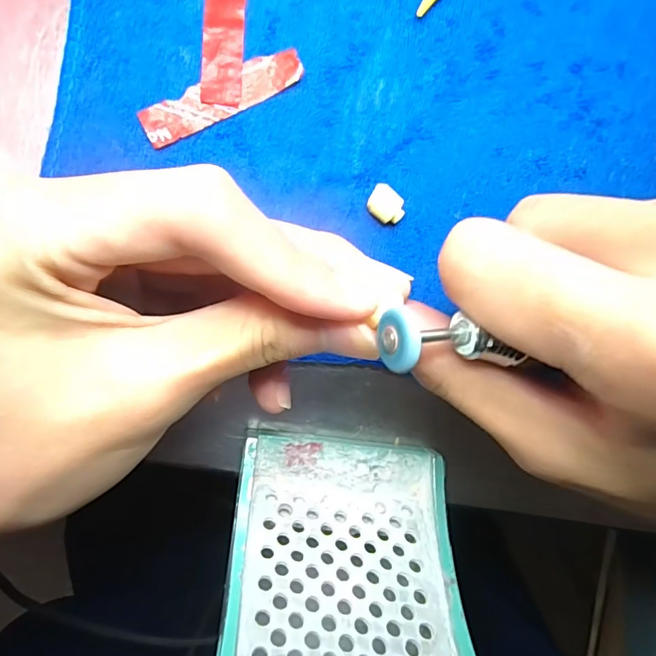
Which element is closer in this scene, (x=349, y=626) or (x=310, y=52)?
(x=349, y=626)

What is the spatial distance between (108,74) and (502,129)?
0.14 meters

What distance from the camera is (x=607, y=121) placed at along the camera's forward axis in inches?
7.64

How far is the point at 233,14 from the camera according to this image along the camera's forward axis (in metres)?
0.17

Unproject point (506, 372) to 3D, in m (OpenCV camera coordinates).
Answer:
(0.043, 0.011, 0.120)

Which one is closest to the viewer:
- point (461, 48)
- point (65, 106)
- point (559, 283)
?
point (559, 283)

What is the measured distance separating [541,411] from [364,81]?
0.13m

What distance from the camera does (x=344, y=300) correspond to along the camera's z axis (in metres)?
0.11

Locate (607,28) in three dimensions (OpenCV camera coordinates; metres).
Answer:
(0.105, -0.112, 0.195)

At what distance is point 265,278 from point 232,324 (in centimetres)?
2.3

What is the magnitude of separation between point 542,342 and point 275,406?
7.8cm

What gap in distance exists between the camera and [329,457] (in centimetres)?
17.4

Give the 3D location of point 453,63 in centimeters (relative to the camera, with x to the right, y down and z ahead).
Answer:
(4.6, -9.6, 18.5)

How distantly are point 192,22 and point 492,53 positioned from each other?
0.11 metres

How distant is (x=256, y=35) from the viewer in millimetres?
174

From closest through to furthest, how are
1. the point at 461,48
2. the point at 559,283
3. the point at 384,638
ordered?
the point at 559,283, the point at 384,638, the point at 461,48

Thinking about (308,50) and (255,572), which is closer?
(255,572)

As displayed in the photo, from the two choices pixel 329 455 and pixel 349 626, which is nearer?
pixel 349 626

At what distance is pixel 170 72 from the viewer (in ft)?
0.56

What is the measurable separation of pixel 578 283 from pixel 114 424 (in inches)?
4.09

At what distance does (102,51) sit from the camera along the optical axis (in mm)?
166

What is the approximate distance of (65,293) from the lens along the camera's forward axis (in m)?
0.10

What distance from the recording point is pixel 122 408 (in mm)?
110
